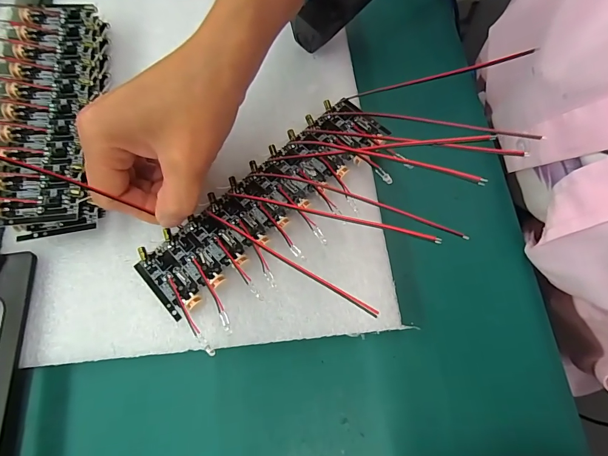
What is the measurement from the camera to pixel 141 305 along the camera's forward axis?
0.196 meters

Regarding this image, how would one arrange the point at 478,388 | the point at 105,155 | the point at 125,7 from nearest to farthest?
the point at 105,155
the point at 478,388
the point at 125,7

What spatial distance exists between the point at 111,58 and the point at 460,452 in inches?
12.44

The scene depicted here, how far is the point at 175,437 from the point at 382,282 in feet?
0.436

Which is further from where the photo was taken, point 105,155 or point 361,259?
point 361,259

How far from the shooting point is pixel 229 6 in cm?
16.5

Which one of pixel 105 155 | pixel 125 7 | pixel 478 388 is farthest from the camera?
pixel 125 7

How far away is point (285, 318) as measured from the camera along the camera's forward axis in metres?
0.191

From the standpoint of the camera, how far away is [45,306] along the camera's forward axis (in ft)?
0.645

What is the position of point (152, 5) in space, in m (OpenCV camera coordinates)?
(-0.115, -0.169, 0.277)

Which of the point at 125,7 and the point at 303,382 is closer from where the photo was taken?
the point at 303,382

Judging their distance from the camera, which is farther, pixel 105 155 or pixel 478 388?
pixel 478 388

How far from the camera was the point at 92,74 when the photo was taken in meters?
0.236

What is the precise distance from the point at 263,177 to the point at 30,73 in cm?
16.3

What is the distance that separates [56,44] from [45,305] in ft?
0.554

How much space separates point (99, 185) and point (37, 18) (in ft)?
0.546

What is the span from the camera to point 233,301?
19.6 centimetres

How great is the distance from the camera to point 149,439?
18.4cm

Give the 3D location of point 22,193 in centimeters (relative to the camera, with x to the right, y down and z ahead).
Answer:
(-15.3, -1.9, 19.9)

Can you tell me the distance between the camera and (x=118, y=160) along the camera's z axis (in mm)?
168

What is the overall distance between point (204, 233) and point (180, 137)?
0.062m

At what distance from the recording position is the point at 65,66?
0.233 meters

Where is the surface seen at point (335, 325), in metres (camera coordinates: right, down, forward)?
(0.017, 0.051, 0.190)
